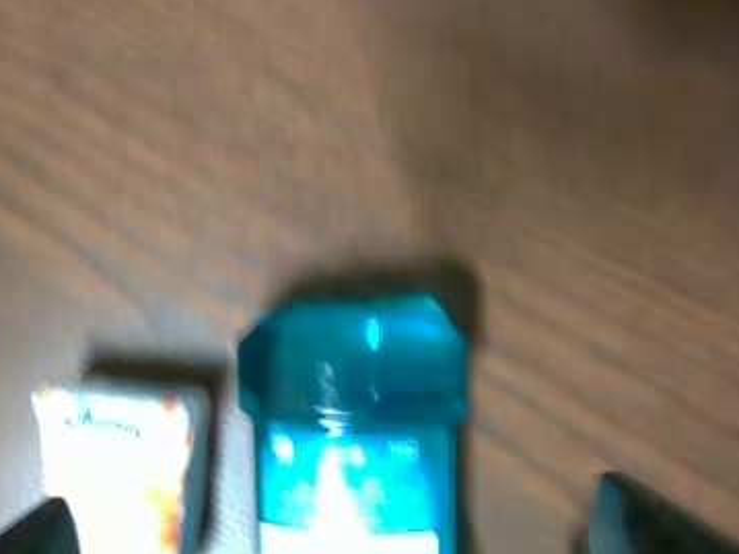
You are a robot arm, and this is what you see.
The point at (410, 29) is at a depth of 24.4 cm.
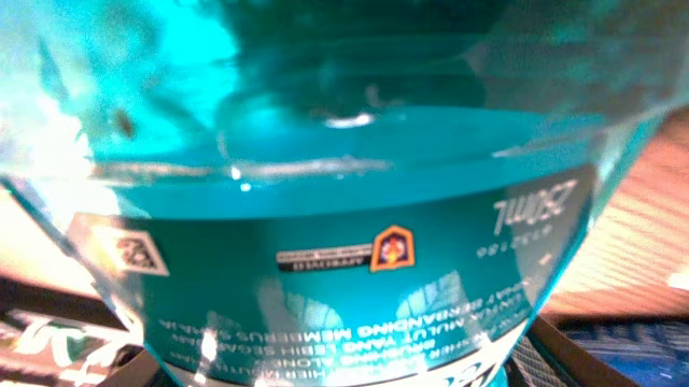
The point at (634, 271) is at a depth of 12.3 cm.
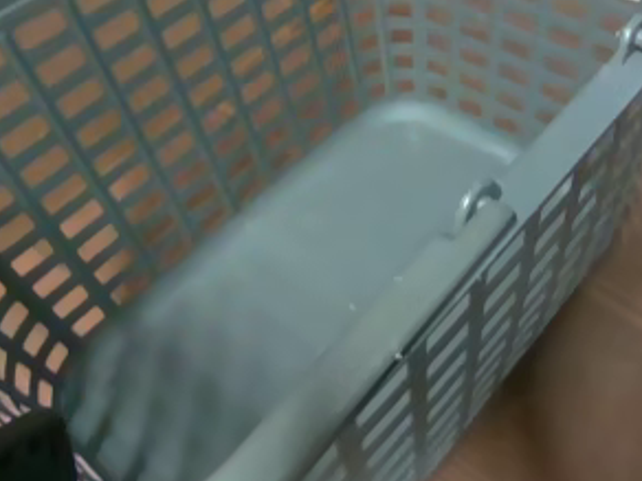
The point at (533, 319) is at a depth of 38.7 cm.
